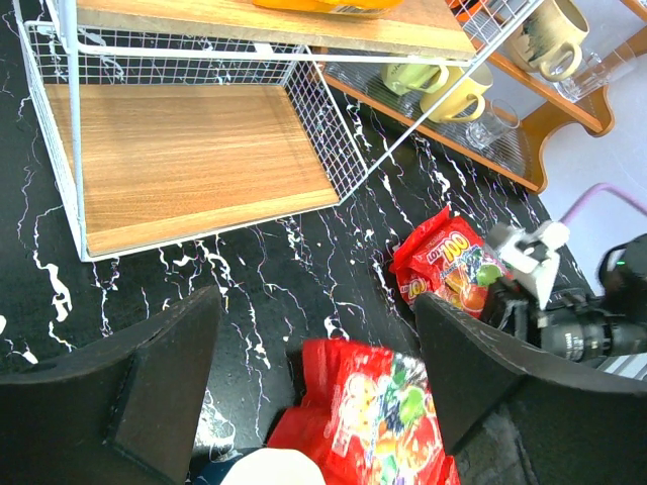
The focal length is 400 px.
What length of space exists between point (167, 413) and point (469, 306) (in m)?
0.46

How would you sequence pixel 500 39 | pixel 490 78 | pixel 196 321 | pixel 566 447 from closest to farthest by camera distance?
pixel 566 447 < pixel 196 321 < pixel 500 39 < pixel 490 78

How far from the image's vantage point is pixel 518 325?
13.94 inches

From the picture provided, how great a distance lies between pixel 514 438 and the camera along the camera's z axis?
7.7 cm

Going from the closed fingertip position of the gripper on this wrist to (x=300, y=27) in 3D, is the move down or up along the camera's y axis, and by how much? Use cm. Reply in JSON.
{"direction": "up", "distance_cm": 14.7}

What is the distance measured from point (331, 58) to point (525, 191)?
649mm

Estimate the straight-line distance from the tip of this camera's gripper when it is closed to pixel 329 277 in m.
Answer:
0.32

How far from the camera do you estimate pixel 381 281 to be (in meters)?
0.51

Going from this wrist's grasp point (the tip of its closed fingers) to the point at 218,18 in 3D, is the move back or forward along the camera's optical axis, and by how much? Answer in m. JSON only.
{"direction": "forward", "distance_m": 0.052}

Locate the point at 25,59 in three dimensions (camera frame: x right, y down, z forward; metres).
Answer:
(-0.304, -0.190, 0.396)

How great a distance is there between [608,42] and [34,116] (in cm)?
80.5

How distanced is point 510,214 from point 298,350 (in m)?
0.50

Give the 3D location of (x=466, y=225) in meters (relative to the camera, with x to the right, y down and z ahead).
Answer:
(0.195, -0.028, 0.541)

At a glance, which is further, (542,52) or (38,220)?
(542,52)

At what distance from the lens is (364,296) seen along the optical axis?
1.595ft

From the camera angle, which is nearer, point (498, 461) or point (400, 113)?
point (498, 461)

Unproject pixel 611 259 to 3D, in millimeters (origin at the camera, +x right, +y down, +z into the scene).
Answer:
(242, 11, 329)

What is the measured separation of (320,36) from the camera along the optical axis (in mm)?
238

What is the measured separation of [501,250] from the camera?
33.8cm

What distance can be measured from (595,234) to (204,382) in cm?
84.7

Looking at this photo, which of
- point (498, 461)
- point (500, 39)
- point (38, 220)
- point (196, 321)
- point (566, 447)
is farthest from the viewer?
point (38, 220)

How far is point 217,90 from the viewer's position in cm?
49.4

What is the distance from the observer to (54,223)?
356 millimetres

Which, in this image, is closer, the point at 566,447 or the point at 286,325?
the point at 566,447

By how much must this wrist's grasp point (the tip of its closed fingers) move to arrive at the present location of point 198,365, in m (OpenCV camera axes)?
(-0.037, 0.017, -0.030)

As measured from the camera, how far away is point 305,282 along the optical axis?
17.92 inches

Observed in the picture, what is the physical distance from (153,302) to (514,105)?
2.602 feet
